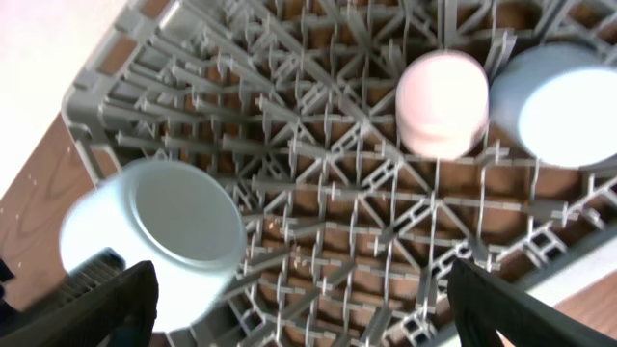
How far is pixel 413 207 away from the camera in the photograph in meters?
0.292

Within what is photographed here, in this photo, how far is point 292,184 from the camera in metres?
0.343

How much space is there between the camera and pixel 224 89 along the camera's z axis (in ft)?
1.282

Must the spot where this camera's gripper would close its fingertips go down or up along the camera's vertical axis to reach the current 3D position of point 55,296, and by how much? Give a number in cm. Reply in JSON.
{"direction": "down", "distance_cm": 3.0}

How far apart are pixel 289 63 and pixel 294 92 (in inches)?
1.31

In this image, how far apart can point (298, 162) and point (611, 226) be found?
27.1cm

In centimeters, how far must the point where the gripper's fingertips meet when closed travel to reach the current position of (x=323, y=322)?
26.4

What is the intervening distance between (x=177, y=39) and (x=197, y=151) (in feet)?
0.495

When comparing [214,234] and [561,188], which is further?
[561,188]

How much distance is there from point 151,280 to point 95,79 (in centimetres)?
40.6

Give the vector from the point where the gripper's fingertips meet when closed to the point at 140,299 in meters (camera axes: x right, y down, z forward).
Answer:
(-0.043, -0.001, -0.013)

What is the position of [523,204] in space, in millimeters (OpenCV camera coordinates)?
(185, 28, 263)

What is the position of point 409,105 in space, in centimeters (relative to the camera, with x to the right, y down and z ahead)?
(7.0, -4.5, 21.1)

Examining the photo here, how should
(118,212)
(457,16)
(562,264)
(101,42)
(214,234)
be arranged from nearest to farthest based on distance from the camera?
(118,212)
(214,234)
(562,264)
(457,16)
(101,42)

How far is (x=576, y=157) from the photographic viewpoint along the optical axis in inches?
7.12

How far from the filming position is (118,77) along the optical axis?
40.8 centimetres

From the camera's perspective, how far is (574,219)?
25.0 cm

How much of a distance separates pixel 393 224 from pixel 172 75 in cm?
34.6

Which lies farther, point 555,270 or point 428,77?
point 555,270

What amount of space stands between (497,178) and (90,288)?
0.309m

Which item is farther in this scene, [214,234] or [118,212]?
[214,234]

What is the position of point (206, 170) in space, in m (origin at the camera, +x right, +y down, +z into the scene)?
(-0.129, -0.002, 0.407)

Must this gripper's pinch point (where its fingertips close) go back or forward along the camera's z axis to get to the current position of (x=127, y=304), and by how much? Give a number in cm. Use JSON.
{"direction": "back", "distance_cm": 2.0}

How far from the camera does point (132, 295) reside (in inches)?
3.06

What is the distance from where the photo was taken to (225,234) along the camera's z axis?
203 mm

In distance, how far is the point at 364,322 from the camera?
1.017 feet

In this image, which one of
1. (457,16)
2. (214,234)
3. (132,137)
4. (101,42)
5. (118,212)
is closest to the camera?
(118,212)
